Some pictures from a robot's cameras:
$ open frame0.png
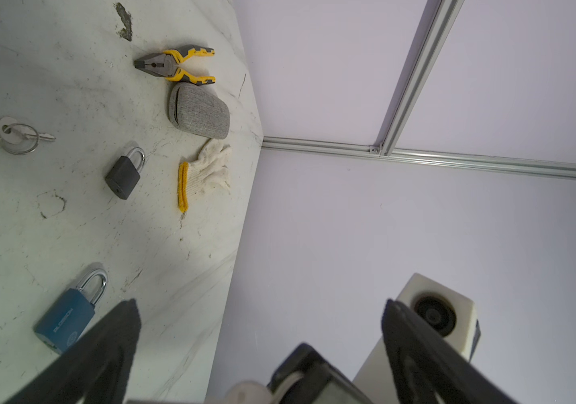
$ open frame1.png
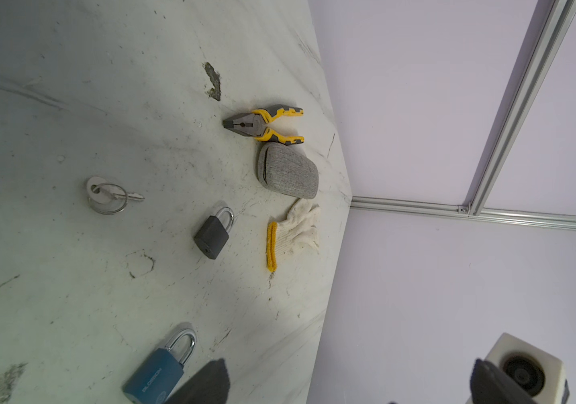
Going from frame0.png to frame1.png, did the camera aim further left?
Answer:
yes
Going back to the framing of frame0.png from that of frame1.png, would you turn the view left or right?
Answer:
right
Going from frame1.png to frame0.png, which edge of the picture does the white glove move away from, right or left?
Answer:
right
